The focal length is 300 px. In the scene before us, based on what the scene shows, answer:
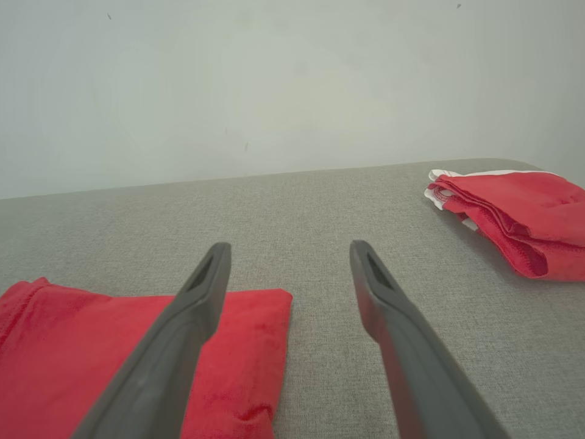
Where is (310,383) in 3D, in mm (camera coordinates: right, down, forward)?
(11, 102, 179)

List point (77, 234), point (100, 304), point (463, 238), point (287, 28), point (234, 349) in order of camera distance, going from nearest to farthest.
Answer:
point (234, 349) < point (100, 304) < point (463, 238) < point (77, 234) < point (287, 28)

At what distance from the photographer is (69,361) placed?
181 mm

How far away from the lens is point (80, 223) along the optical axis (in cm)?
37.3

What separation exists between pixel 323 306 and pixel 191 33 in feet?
1.647

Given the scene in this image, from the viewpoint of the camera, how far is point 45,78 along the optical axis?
0.552 meters

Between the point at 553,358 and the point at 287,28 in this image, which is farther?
the point at 287,28

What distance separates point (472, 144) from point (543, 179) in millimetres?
301

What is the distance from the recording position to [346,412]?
16.4cm

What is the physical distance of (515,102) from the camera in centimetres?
53.3

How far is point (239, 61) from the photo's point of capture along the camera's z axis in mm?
527

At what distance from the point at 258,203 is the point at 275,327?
0.197 meters

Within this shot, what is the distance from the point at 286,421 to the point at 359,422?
0.137ft

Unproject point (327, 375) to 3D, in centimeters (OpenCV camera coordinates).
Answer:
(2.2, 9.9, 18.2)

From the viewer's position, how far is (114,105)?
573mm

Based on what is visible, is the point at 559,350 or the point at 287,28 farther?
the point at 287,28

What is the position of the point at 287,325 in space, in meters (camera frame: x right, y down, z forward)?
(-0.003, 0.075, 0.205)

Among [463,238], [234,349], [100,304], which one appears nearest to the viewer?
[234,349]

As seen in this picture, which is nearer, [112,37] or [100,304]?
[100,304]

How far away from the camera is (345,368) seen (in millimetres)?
184

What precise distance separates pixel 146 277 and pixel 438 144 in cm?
55.0

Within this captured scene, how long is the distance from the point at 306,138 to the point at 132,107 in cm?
32.7

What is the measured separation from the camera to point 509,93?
527mm
